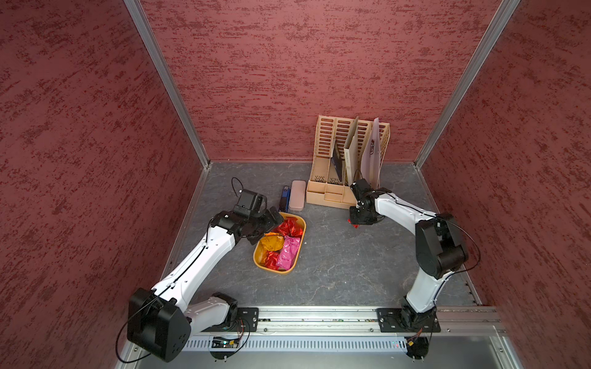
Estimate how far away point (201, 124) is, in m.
1.084
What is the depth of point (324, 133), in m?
1.123
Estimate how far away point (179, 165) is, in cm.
101.3
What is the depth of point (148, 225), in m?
0.808
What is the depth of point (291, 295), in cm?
81.0
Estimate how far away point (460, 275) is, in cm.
88.1
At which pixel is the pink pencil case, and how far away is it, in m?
(298, 192), 1.080 m
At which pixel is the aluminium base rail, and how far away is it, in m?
(292, 322), 0.768 m
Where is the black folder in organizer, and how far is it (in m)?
(337, 160), 1.040 m
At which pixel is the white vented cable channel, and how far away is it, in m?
(235, 345), 0.721 m
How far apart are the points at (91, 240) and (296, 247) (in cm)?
60.7
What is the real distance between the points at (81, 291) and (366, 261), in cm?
88.4
